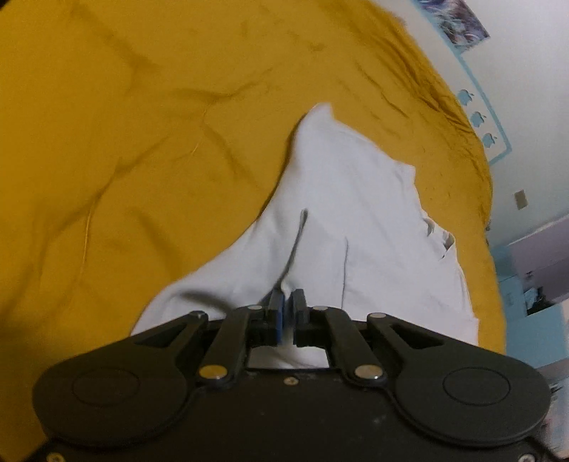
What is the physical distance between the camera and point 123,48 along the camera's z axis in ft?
0.507

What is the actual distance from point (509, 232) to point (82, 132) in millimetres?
2437

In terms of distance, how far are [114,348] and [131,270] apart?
0.250 ft

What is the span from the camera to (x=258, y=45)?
0.300 metres

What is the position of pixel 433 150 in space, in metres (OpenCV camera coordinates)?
(0.506, -0.288, 0.815)

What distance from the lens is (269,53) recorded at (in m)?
0.311

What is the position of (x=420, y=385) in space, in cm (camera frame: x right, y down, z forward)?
(3.2, 3.7, 5.1)

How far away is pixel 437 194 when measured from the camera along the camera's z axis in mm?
595

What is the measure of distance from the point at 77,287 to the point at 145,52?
0.201m

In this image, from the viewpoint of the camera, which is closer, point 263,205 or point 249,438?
point 249,438

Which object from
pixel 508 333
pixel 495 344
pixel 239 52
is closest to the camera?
pixel 239 52

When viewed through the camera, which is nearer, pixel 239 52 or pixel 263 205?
pixel 263 205

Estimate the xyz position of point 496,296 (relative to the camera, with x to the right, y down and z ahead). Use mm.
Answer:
(781, 245, 763)

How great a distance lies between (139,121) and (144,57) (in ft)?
0.261

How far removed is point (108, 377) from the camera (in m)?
0.048

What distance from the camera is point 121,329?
0.108m

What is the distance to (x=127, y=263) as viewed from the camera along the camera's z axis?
0.126 metres

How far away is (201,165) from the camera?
177 mm

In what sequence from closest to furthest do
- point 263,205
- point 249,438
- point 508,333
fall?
point 249,438 → point 263,205 → point 508,333

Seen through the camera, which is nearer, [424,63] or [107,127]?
[107,127]

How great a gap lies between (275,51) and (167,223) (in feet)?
1.048

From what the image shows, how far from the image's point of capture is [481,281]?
0.635 metres

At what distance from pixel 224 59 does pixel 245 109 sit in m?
0.076
